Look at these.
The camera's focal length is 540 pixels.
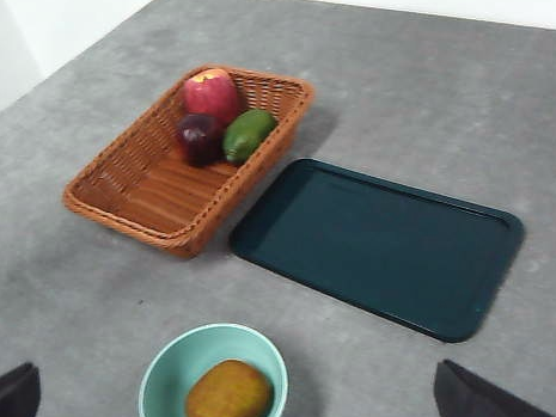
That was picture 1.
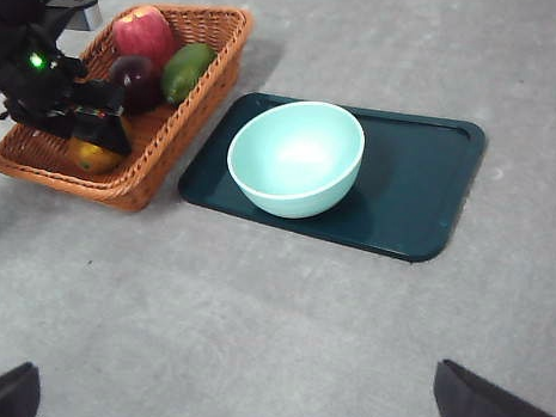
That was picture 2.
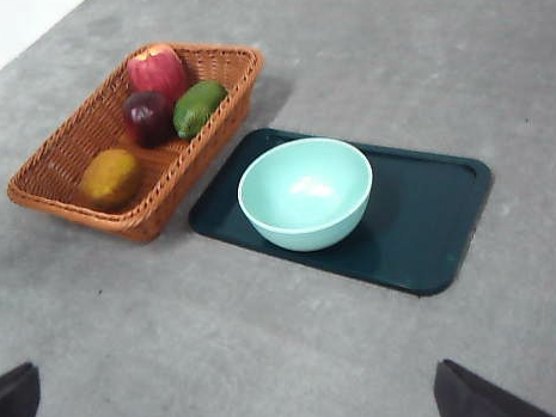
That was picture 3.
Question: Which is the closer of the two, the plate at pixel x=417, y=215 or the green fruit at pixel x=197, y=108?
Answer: plate

